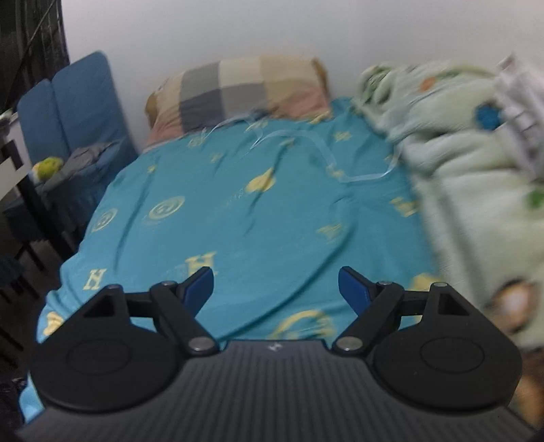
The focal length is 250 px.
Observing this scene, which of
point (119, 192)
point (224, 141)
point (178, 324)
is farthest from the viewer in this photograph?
point (224, 141)

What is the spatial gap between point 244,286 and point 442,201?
26.8 cm

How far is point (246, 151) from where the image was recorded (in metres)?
0.64

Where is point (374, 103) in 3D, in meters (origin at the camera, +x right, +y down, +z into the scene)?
(0.287, -0.313, 0.649)

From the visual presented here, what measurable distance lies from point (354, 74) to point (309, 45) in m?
0.30

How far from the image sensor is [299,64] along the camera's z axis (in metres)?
0.96

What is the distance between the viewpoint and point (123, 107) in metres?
1.07

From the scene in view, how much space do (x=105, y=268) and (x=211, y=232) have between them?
203mm

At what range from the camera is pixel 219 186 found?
51.1 centimetres

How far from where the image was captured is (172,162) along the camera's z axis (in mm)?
657

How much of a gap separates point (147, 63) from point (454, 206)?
132.6cm

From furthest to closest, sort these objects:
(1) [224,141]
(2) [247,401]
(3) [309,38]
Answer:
1. (3) [309,38]
2. (1) [224,141]
3. (2) [247,401]

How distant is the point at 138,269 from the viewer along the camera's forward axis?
0.34 m

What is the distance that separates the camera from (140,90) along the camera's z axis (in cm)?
103.6

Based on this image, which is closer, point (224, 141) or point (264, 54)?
point (224, 141)

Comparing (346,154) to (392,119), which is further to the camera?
(346,154)

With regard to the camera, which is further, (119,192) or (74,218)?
(74,218)

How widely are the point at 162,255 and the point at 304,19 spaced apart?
123.0 centimetres

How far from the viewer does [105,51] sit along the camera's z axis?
2.868ft

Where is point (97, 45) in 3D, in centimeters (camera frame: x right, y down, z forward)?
(-92.8, -85.8, 83.8)

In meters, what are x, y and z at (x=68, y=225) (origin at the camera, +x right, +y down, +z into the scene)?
(-0.936, 0.065, 0.848)

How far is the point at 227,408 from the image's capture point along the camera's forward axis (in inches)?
1.42

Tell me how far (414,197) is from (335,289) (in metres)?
0.24
